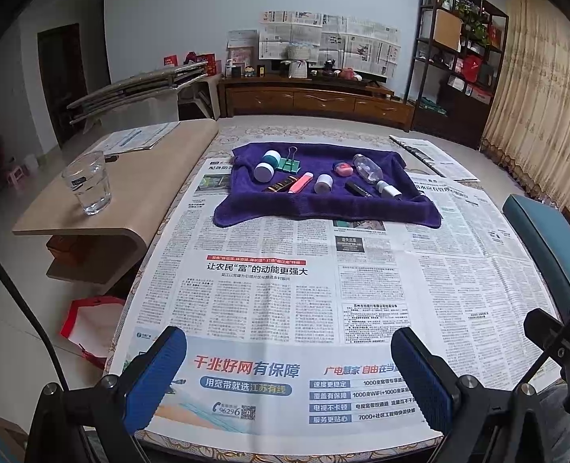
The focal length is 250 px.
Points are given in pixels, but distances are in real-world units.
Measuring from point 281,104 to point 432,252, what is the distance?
2089mm

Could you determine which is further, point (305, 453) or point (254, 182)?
point (254, 182)

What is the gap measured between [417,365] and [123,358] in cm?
29.3

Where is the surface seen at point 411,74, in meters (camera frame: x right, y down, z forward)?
(1.328, -1.735, 1.998)

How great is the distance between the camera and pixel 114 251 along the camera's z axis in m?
0.415

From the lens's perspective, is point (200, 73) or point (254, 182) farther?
point (200, 73)

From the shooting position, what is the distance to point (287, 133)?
2.219ft

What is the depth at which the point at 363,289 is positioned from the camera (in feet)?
0.972

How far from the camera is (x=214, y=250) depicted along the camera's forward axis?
1.111 ft

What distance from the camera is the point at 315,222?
0.385m

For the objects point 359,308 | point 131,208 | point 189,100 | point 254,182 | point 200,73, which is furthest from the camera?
point 189,100

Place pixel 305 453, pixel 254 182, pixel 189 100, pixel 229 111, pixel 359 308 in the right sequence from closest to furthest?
pixel 305 453 < pixel 359 308 < pixel 254 182 < pixel 189 100 < pixel 229 111

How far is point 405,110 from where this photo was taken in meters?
1.999

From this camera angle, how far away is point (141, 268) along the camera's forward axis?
1.021ft

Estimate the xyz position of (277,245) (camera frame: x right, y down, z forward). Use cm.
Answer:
(-1.1, 2.0, 34.8)

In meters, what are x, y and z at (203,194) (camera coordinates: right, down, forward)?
(-0.152, -0.071, 0.440)

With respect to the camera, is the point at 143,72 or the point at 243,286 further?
the point at 143,72

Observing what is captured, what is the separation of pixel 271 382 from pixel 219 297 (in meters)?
0.119

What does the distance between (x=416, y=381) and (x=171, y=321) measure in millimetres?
265

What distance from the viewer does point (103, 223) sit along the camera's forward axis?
0.316m

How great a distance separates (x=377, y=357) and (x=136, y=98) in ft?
5.320

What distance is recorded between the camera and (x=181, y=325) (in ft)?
0.827

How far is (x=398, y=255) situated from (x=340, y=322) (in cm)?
15.0
